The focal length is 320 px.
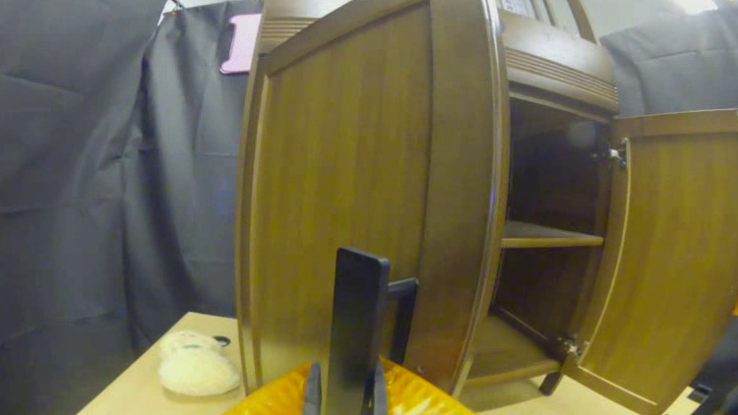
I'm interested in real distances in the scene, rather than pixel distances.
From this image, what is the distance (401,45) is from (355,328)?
15.8cm

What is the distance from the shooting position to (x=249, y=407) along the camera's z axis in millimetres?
83

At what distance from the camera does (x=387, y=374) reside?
0.367 ft

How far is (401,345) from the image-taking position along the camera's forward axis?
14.3 cm

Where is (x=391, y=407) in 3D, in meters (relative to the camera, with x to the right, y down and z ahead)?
(0.010, 0.077, 0.087)

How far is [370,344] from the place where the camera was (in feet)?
0.357

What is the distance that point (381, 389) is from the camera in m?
0.096

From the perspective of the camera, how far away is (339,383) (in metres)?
0.119

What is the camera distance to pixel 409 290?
140 millimetres

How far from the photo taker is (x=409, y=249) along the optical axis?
0.146 m

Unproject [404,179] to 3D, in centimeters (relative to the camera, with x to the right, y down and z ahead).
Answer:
(1.8, -1.5, 15.1)

